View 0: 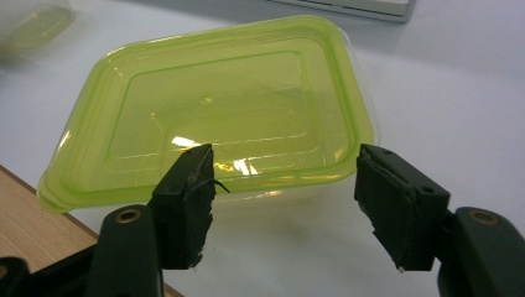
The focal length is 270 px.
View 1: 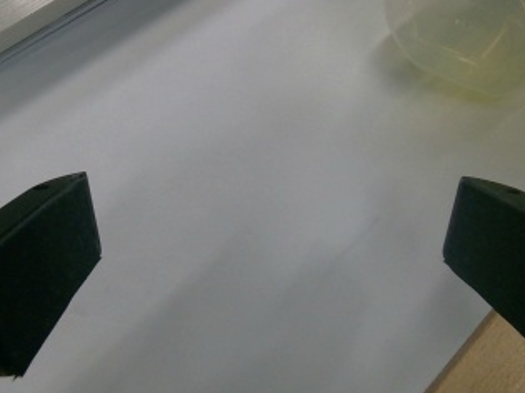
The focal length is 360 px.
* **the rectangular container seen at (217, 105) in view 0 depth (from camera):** 19.9 centimetres
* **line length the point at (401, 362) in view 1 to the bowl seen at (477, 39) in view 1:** 15.4 centimetres
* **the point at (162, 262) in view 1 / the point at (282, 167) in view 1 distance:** 6.1 centimetres
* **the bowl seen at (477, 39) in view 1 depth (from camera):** 17.7 centimetres
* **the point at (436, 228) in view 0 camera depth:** 6.9 centimetres
